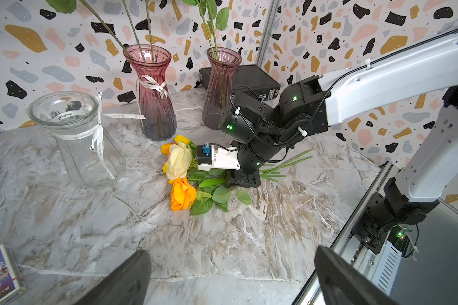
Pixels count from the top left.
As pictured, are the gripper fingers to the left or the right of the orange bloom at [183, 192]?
Right.
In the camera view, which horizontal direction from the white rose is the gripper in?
Right.
